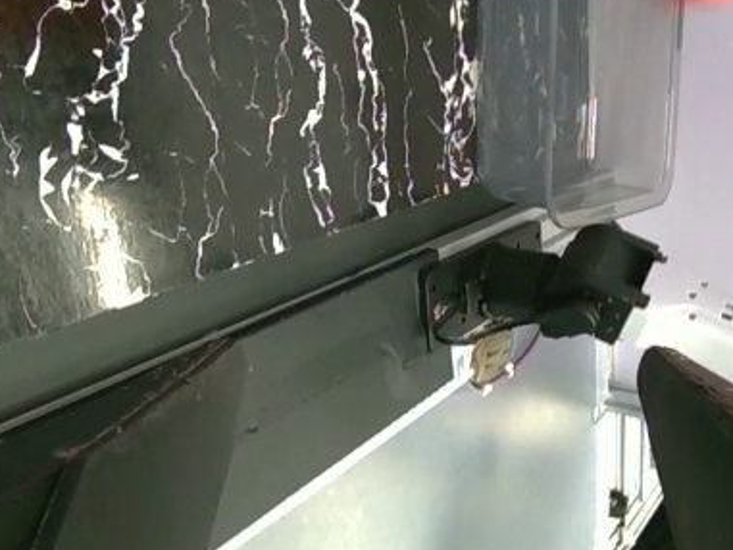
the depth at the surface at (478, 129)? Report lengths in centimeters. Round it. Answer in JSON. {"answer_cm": 64}
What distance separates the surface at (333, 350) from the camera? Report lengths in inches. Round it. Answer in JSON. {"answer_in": 21}
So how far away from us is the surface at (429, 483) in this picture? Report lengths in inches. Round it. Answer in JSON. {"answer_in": 25}
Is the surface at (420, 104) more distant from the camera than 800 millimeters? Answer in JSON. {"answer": false}
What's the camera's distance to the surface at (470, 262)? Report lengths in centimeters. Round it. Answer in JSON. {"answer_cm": 64}
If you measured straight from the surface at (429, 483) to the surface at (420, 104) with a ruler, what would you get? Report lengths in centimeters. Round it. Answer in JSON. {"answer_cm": 32}
